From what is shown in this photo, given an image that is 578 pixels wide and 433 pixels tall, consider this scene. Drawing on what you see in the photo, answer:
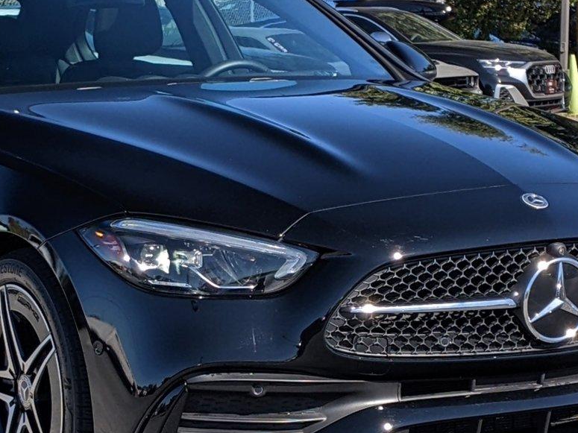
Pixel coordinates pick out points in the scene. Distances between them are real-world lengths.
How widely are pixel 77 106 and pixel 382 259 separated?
120 cm

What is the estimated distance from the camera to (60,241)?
401cm

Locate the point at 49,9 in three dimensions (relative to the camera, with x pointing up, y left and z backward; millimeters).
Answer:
(648, 748, -5199)

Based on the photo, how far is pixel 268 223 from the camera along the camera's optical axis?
388 centimetres

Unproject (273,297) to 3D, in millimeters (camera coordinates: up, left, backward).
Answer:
(-186, 36, -3817)

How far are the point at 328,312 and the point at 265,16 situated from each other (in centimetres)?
210

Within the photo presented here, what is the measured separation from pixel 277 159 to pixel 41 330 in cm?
73

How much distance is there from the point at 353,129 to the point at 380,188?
0.45 m

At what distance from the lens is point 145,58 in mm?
5225

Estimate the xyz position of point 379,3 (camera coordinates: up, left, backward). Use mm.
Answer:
(2894, -1221, -22843)

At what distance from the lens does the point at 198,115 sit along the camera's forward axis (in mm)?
4519

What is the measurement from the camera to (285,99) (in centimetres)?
484

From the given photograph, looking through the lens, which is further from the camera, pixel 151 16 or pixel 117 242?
pixel 151 16

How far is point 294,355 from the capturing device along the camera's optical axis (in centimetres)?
380

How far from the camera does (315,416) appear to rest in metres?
3.85

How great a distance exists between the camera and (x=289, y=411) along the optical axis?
386cm

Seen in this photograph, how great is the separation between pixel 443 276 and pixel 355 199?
29cm

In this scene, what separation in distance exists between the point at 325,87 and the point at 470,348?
4.74 ft

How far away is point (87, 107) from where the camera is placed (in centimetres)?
464

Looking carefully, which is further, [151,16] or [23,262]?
[151,16]

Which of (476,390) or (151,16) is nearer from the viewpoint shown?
(476,390)
